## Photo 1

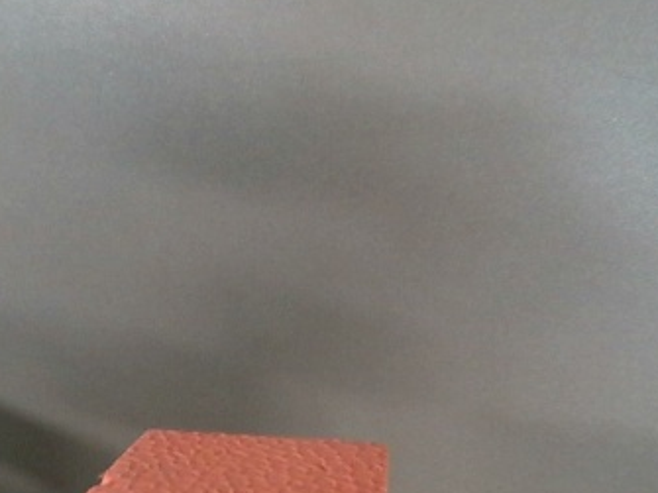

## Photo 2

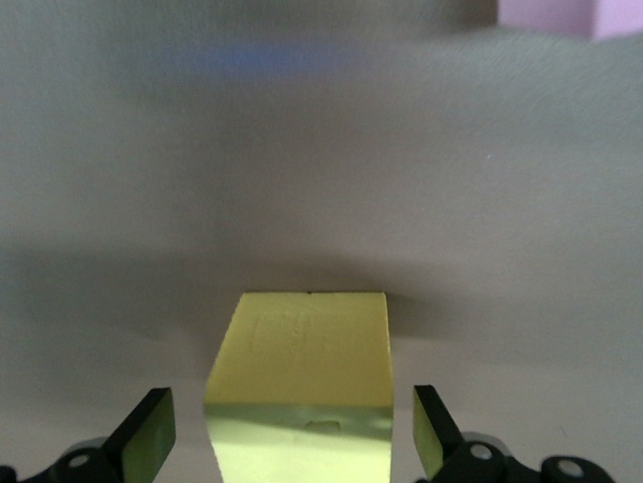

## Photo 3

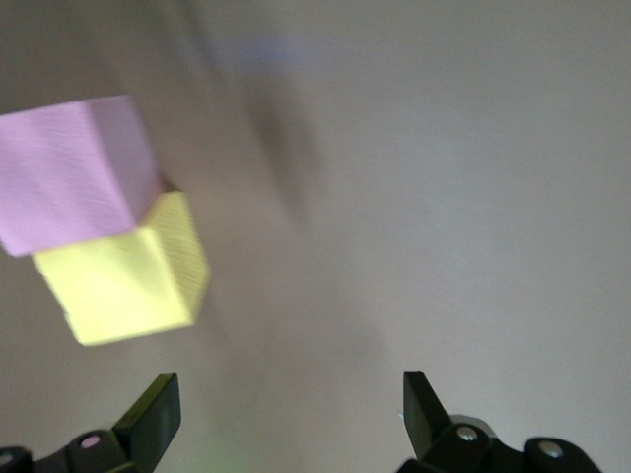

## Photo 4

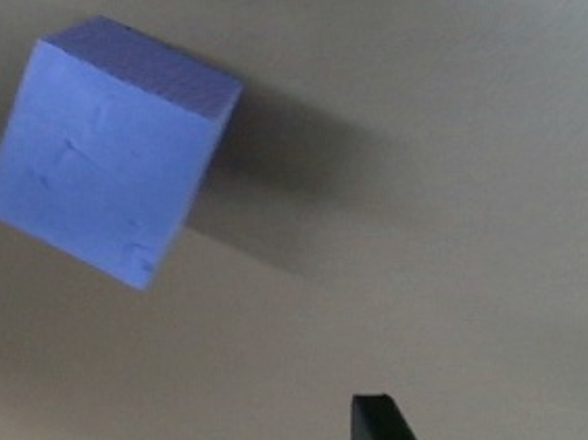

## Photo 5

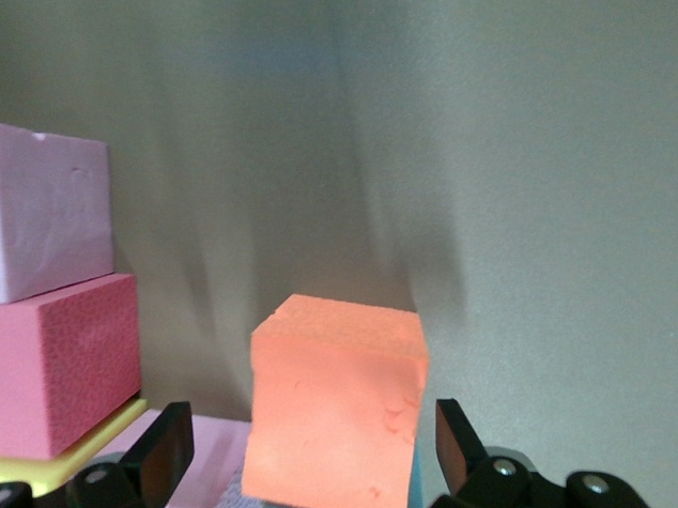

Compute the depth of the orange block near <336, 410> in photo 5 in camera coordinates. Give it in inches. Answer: 5.4 inches from the camera.
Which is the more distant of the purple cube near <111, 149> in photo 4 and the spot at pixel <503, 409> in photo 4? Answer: I think the spot at pixel <503, 409> in photo 4.
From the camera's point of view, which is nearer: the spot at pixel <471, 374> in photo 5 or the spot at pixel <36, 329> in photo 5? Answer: That's the spot at pixel <36, 329> in photo 5.
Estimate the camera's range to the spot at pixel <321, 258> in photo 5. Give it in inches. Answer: The spot at pixel <321, 258> in photo 5 sits about 7.6 inches away.
